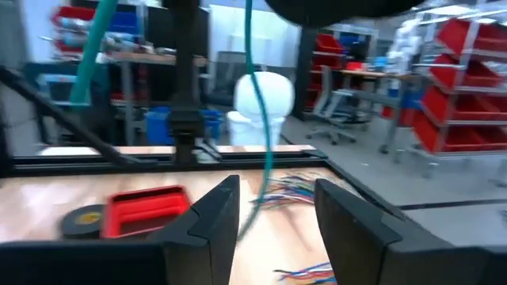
The side-to-side move that centers the gripper on the red box at x=141, y=210 is eight inches left.
In the gripper's frame, the red box at x=141, y=210 sits relative to its pointing line, up or down, at seven inches down.
For the fingertips to be even with the red box at x=141, y=210, the arm must advance ten inches.
